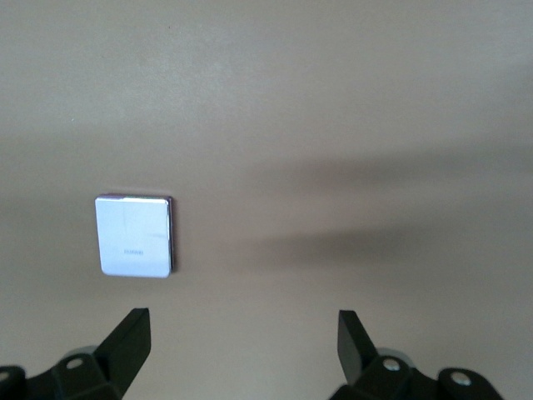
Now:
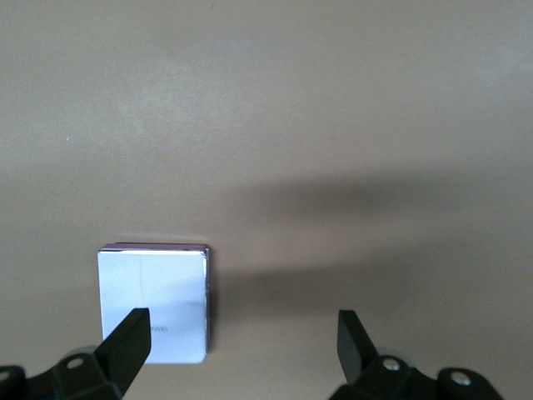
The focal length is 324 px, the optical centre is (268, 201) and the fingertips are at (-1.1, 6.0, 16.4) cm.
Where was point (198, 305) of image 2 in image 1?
[164, 237]
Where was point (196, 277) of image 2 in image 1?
[162, 218]
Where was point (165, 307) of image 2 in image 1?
[141, 238]
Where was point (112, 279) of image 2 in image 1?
[105, 218]
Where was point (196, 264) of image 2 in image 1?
[162, 209]
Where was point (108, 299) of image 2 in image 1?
[103, 231]
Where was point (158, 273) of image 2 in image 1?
[136, 214]
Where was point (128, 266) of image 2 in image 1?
[116, 209]
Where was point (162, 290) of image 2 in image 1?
[139, 226]
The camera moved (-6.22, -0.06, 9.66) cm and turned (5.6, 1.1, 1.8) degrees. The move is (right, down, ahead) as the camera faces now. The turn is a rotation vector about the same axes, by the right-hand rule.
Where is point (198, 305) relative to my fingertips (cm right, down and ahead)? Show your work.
Same point in image 1: (164, 237)
Lens distortion: small
Corrected for the turn = (164, 237) rotated by (-5.6, -1.1, -1.8) degrees = (157, 273)
Disparity in x = 157 - 198 = -41 px
Pixels from centre = 157 - 268 = -111 px
Depth = (focal length * move right - pixels from centre * move ahead) / disparity = (324 * (-6.22) - (-111) * 9.66) / (-41) = (-2015.28 - (-1072.26)) / (-41) = -943.02 / (-41) = 23.0 cm
Right of the camera = (x - centre x) * depth / focal length = (198 - 268) * 23.0 / 324 = -5.0 cm
Down from the camera = (y - centre y) * depth / focal length = (305 - 201) * 23.0 / 324 = 7.4 cm
Offset = (right, down, depth) - fingertips = (-5.0, 7.4, 23.0) - (-1.1, 6.0, 16.4) = (-3.9, 1.4, 6.6) cm
Would the fingertips close on that exact spot? no
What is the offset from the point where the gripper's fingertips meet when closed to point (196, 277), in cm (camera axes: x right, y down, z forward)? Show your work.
Same point in image 1: (162, 218)
Lens distortion: small
Corrected for the turn = (162, 218) rotated by (-5.6, -1.1, -1.8) degrees = (155, 254)
Disparity in x = 155 - 196 = -41 px
Pixels from centre = 155 - 268 = -113 px
Depth = (focal length * move right - pixels from centre * move ahead) / disparity = (324 * (-6.22) - (-113) * 9.66) / (-41) = (-2015.28 - (-1091.58)) / (-41) = -923.7 / (-41) = 22.5 cm
Right of the camera = (x - centre x) * depth / focal length = (196 - 268) * 22.5 / 324 = -5.0 cm
Down from the camera = (y - centre y) * depth / focal length = (277 - 201) * 22.5 / 324 = 5.3 cm
Offset = (right, down, depth) - fingertips = (-5.0, 5.3, 22.5) - (-1.1, 6.0, 16.4) = (-3.9, -0.7, 6.1) cm
Would the fingertips close on that exact spot? no
